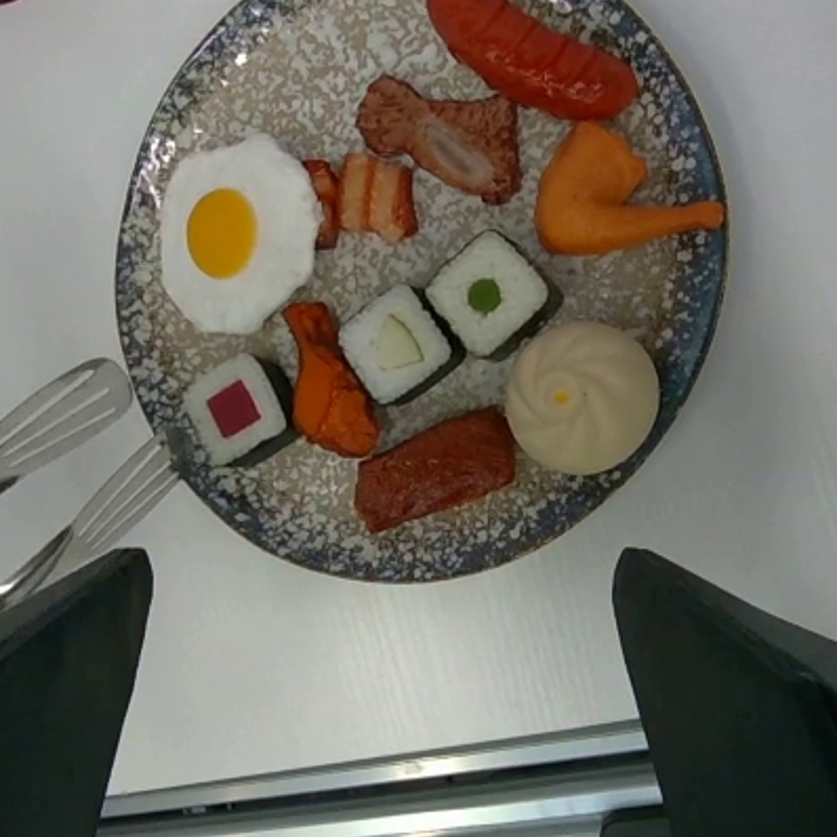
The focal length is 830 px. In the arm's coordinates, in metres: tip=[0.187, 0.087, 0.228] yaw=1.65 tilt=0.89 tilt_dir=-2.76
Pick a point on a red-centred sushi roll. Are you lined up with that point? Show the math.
Red-centred sushi roll: pixel (238, 406)
Going straight down, the gripper lands at: (555, 493)
Gap right in the image ≈ -0.136 m
Gap up in the image ≈ 0.037 m
Image right, in the arm's axes = (cos(yaw), sin(yaw)) = (cos(1.65), sin(1.65)) = (-0.079, 0.997)
Image up, in the arm's axes = (-sin(yaw), cos(yaw)) = (-0.997, -0.079)
Move = gap right · image right + gap up · image up = -0.136 · (-0.079, 0.997) + 0.037 · (-0.997, -0.079) = (-0.026, -0.139) m
Target = tip + move = (0.187, 0.087) + (-0.026, -0.139) = (0.161, -0.052) m
Length of the move = √((-0.026)² + (-0.139)²) = 0.141 m
Lined up (within 0.02 m)? 0.141 ≥ 0.02, so no
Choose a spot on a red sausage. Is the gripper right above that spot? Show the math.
Red sausage: pixel (556, 74)
Going straight down, the gripper lands at: (555, 493)
Gap right in the image ≈ 0.005 m
Gap up in the image ≈ 0.161 m
Image right, in the arm's axes = (cos(yaw), sin(yaw)) = (cos(1.65), sin(1.65)) = (-0.079, 0.997)
Image up, in the arm's axes = (-sin(yaw), cos(yaw)) = (-0.997, -0.079)
Move = gap right · image right + gap up · image up = 0.005 · (-0.079, 0.997) + 0.161 · (-0.997, -0.079) = (-0.161, -0.008) m
Target = tip + move = (0.187, 0.087) + (-0.161, -0.008) = (0.026, 0.079) m
Length of the move = √((-0.161)² + (-0.008)²) = 0.161 m
Lined up (within 0.02 m)? 0.161 ≥ 0.02, so no
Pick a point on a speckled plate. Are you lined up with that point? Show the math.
Speckled plate: pixel (284, 66)
Going straight down, the gripper lands at: (555, 493)
Gap right in the image ≈ -0.121 m
Gap up in the image ≈ 0.192 m
Image right, in the arm's axes = (cos(yaw), sin(yaw)) = (cos(1.65), sin(1.65)) = (-0.079, 0.997)
Image up, in the arm's axes = (-sin(yaw), cos(yaw)) = (-0.997, -0.079)
Move = gap right · image right + gap up · image up = -0.121 · (-0.079, 0.997) + 0.192 · (-0.997, -0.079) = (-0.182, -0.136) m
Target = tip + move = (0.187, 0.087) + (-0.182, -0.136) = (0.005, -0.049) m
Length of the move = √((-0.182)² + (-0.136)²) = 0.227 m
Lined up (within 0.02 m)? 0.227 ≥ 0.02, so no
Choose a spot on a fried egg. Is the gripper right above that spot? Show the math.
Fried egg: pixel (242, 207)
Going straight down, the gripper lands at: (555, 493)
Gap right in the image ≈ -0.133 m
Gap up in the image ≈ 0.125 m
Image right, in the arm's axes = (cos(yaw), sin(yaw)) = (cos(1.65), sin(1.65)) = (-0.079, 0.997)
Image up, in the arm's axes = (-sin(yaw), cos(yaw)) = (-0.997, -0.079)
Move = gap right · image right + gap up · image up = -0.133 · (-0.079, 0.997) + 0.125 · (-0.997, -0.079) = (-0.114, -0.142) m
Target = tip + move = (0.187, 0.087) + (-0.114, -0.142) = (0.073, -0.055) m
Length of the move = √((-0.114)² + (-0.142)²) = 0.182 m
Lined up (within 0.02 m)? 0.182 ≥ 0.02, so no
